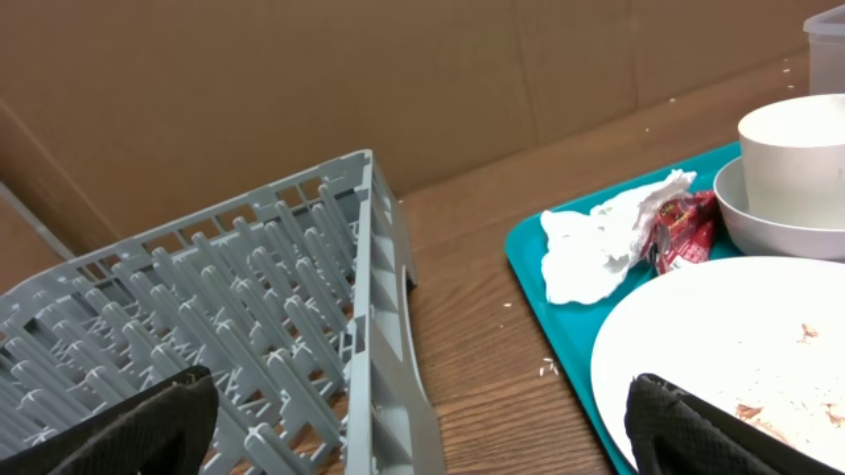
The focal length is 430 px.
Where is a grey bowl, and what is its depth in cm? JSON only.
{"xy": [763, 238], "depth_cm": 27.7}
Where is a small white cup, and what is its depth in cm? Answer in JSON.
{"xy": [794, 129], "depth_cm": 27.1}
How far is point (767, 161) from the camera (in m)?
0.26
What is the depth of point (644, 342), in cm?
26.2
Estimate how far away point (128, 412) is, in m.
0.07
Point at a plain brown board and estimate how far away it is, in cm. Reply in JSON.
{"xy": [576, 33], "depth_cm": 54.2}
